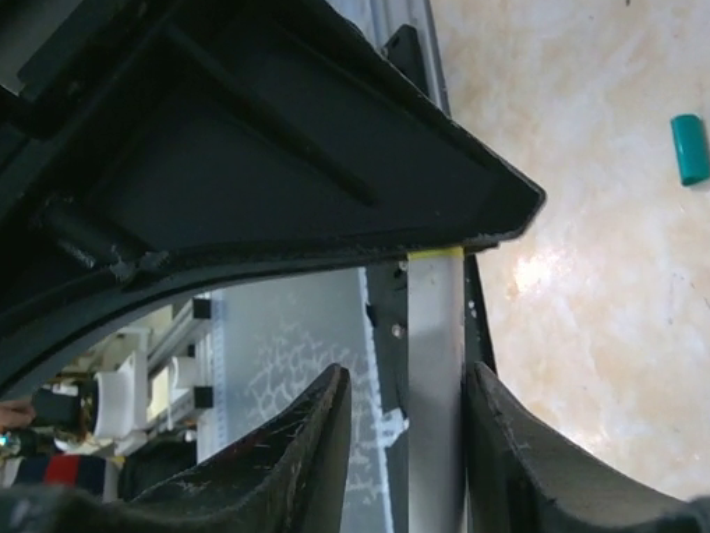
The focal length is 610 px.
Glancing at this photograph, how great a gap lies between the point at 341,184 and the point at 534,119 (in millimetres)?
259

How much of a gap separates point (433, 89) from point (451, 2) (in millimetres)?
65

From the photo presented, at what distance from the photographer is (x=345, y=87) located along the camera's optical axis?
0.421 ft

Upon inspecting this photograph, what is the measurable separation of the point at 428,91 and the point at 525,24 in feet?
0.30

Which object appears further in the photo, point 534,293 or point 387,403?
point 387,403

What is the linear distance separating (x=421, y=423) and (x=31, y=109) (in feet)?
0.29

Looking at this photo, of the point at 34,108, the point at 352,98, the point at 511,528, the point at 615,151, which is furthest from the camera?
the point at 615,151

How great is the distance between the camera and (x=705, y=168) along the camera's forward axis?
0.25 meters

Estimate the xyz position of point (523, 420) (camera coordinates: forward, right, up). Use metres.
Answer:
(0.100, 0.029, -0.027)

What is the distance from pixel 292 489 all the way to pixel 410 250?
64 millimetres

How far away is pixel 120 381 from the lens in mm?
1008

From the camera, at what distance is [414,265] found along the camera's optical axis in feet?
0.43

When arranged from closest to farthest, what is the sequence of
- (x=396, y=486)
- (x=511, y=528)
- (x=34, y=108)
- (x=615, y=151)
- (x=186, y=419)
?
1. (x=511, y=528)
2. (x=34, y=108)
3. (x=615, y=151)
4. (x=396, y=486)
5. (x=186, y=419)

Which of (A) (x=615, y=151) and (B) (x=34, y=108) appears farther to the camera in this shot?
(A) (x=615, y=151)

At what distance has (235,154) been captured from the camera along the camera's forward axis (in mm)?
124

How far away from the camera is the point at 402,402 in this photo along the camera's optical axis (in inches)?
16.79

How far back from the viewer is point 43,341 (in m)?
0.12

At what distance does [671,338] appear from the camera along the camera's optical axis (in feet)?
0.84

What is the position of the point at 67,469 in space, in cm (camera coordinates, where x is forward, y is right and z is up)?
(106.1, -48.2, -34.5)

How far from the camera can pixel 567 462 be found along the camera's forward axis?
8.1cm

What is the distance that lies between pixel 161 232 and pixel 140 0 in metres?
0.04

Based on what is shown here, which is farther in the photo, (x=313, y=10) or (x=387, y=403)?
(x=387, y=403)

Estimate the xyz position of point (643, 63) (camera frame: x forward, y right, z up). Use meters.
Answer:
(0.285, 0.142, 0.100)
